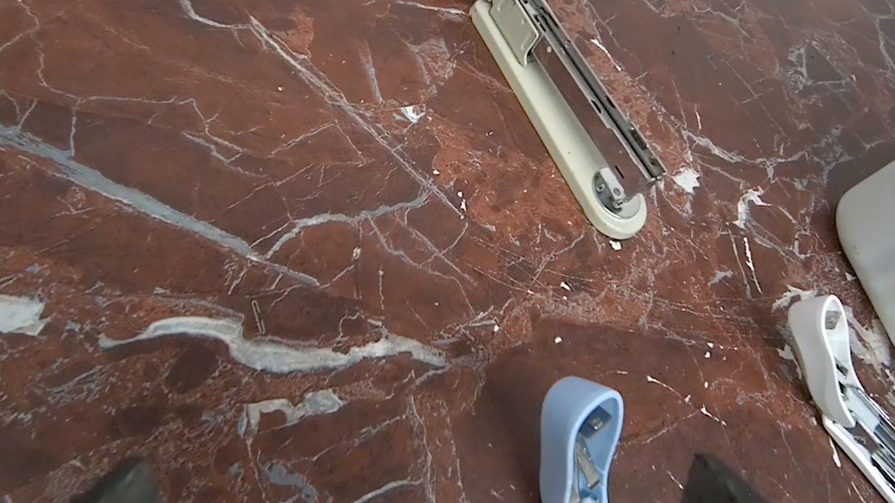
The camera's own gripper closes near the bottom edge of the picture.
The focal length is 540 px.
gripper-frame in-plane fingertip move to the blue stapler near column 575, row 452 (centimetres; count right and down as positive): +5.6, +7.4
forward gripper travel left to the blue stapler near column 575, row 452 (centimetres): 6.5
